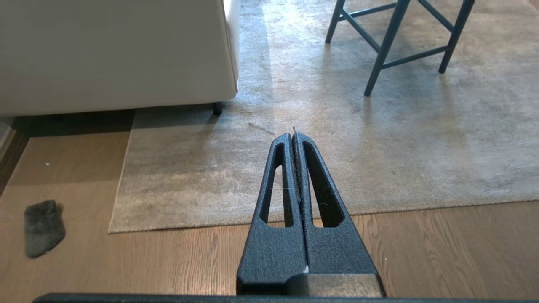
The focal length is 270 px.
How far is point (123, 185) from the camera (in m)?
0.93
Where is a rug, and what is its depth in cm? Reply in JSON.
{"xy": [429, 145], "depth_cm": 98.5}
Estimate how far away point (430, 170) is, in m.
0.93
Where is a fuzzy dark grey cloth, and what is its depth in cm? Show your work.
Pixel: (44, 226)
Opposite edges: (43, 201), (45, 252)
Size in pixels = sqrt((45 - 43)**2 + (252 - 201)**2) = 51 px
Real size ~ 15.6 cm
Distance from the camera = focal length * real size / size in pixels = 270 * 15.6 / 51 = 82.6 cm
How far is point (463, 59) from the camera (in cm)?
121.3
